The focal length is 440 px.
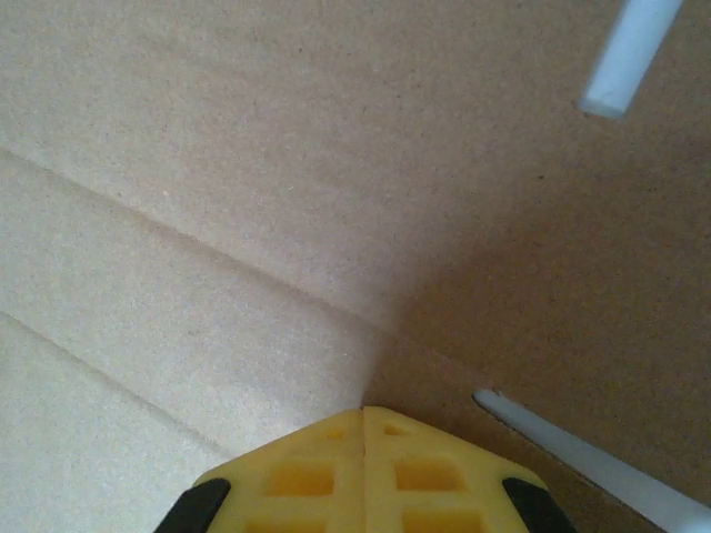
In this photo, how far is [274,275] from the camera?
0.094 m

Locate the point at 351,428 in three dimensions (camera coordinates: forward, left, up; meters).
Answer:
(0.080, 0.001, -0.029)

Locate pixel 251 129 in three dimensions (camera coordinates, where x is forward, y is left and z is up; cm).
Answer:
(8.7, 2.1, 2.8)

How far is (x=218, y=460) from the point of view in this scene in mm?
115

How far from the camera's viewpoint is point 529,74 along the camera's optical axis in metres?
0.067

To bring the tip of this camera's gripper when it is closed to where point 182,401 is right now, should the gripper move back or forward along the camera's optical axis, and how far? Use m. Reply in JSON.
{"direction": "forward", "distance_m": 0.022}

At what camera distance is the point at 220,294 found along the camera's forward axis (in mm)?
101

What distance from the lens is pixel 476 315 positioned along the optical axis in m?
0.080

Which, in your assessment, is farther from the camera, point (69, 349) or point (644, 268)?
point (69, 349)

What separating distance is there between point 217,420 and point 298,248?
2.10 inches

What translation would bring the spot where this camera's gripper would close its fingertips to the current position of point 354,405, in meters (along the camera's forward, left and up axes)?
(0.002, 0.002, 0.005)

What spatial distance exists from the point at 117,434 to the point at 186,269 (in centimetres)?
6.3

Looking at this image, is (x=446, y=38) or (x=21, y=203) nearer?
(x=446, y=38)

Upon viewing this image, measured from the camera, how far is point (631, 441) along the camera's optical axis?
0.076 m

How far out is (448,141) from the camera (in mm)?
74

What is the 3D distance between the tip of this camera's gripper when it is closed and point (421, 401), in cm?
1.5

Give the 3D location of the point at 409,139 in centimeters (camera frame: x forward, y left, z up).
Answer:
(7.7, -0.9, 2.3)

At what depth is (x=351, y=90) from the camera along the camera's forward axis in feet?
0.256

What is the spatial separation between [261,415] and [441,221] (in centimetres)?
6.4

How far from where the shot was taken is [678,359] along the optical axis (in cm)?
7.0

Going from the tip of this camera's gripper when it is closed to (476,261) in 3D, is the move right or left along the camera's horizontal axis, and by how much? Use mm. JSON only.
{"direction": "right", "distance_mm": 19}

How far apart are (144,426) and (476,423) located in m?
0.092

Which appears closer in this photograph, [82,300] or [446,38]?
[446,38]

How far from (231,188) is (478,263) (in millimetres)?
53

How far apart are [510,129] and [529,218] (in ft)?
0.048
